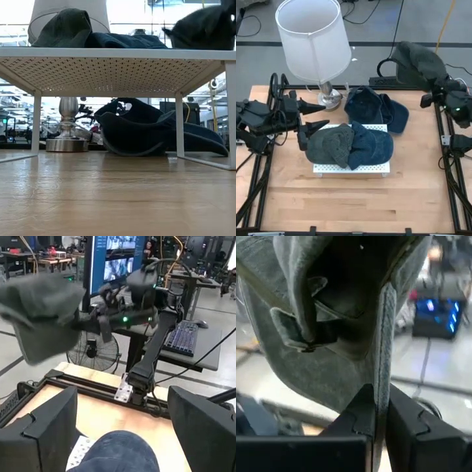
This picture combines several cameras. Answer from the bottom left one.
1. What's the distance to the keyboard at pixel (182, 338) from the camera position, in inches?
It's 46.7 in away.
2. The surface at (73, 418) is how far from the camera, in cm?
9.4 cm or so.
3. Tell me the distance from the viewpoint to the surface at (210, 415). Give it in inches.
Maybe 2.9 in.
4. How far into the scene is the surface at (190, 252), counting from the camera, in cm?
Estimated at 355.4 cm.
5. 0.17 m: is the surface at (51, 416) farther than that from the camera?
nope
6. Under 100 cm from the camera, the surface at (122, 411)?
yep
